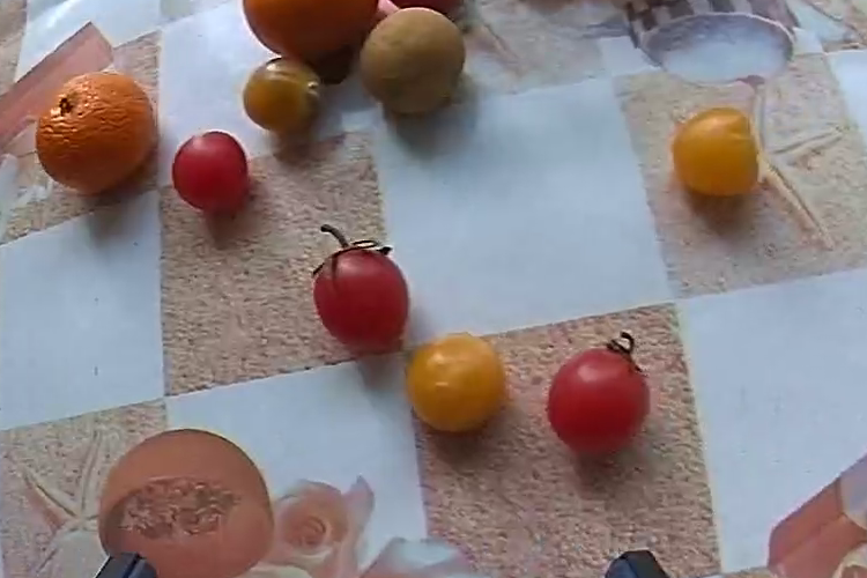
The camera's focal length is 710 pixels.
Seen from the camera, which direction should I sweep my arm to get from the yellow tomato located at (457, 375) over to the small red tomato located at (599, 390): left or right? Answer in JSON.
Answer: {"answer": "right"}
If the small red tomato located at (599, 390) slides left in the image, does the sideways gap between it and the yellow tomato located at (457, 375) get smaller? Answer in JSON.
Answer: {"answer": "yes"}
